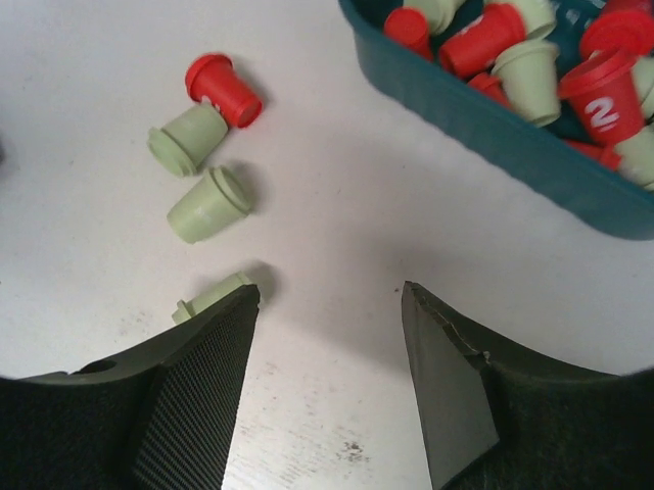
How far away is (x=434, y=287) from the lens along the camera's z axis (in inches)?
9.07

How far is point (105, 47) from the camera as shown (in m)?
0.303

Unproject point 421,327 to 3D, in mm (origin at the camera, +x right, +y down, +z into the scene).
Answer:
(27, 24, 118)

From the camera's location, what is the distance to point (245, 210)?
0.786 feet

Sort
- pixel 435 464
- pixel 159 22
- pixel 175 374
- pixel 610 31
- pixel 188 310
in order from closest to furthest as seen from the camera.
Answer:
pixel 175 374 < pixel 435 464 < pixel 188 310 < pixel 610 31 < pixel 159 22

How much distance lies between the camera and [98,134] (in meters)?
0.283

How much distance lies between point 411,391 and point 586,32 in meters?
0.234

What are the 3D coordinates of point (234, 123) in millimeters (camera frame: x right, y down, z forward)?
(-61, -79, 255)

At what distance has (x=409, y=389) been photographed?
0.218 meters

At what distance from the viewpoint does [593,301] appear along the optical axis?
220 mm

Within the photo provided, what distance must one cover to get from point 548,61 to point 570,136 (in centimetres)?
4.5

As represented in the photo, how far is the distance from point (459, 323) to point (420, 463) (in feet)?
0.469

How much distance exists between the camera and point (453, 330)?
97 millimetres

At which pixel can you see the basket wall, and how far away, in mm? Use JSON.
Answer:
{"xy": [491, 128], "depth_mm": 202}

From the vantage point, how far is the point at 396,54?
19.9 centimetres

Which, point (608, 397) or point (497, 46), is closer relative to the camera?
point (608, 397)

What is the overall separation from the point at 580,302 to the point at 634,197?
2.90 inches

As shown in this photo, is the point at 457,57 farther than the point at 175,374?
Yes
